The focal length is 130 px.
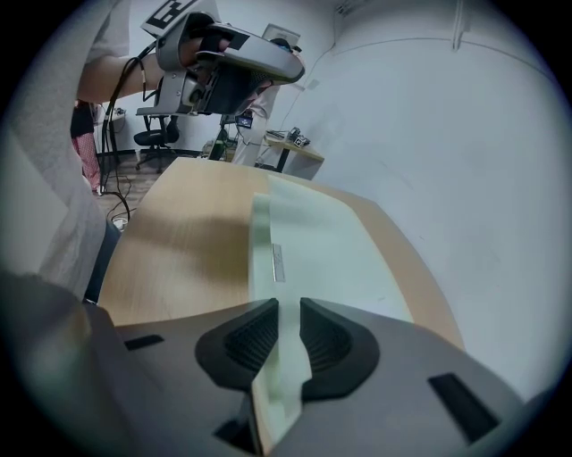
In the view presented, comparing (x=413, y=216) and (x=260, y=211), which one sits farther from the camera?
(x=413, y=216)

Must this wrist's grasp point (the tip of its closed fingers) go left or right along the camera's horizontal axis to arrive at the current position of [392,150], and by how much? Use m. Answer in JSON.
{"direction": "right", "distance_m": 0.686}

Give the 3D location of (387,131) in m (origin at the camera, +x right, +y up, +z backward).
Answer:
(0.684, 0.674, -0.677)

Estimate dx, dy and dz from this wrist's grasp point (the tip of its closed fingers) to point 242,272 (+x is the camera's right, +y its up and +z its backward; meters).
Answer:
(-0.059, -0.010, -0.080)

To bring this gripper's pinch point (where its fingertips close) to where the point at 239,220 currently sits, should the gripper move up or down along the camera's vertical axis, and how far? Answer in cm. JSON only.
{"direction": "up", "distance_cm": 7.0}

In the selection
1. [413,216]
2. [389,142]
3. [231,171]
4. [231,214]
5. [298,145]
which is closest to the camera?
[231,214]

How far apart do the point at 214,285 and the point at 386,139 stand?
3.816 ft

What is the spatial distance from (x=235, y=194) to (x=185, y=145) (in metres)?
2.62

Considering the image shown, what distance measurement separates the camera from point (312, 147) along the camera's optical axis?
1.50 meters

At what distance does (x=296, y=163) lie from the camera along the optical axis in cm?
190.0

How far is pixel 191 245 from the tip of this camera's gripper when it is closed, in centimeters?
16.2

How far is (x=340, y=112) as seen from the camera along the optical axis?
106.2 centimetres

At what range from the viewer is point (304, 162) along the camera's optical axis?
1.70 m

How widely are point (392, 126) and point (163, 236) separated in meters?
1.24

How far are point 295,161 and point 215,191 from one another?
190.8 cm

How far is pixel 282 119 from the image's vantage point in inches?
73.43

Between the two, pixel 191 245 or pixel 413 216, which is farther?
pixel 413 216

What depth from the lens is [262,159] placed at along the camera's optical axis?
7.652 ft

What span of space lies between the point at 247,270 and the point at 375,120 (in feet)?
4.15

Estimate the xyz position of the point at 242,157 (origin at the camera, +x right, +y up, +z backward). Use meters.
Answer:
(-0.418, 0.669, -1.129)

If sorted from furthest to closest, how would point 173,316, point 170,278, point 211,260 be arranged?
point 211,260, point 170,278, point 173,316

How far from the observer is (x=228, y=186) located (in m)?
0.32

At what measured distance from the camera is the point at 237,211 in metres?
0.27

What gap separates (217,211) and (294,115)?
237.6cm

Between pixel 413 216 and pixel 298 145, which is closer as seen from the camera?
pixel 413 216

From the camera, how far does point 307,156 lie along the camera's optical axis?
162.7 cm

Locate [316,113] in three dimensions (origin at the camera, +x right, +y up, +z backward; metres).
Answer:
(0.378, 1.508, -1.415)
